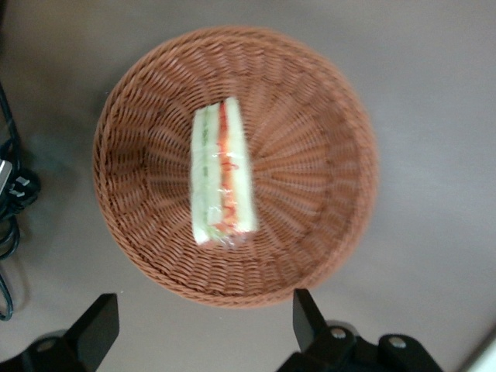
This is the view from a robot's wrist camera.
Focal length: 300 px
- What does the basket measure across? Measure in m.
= 0.293
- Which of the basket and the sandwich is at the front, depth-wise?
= sandwich
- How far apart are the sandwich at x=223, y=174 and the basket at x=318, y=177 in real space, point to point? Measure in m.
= 0.127
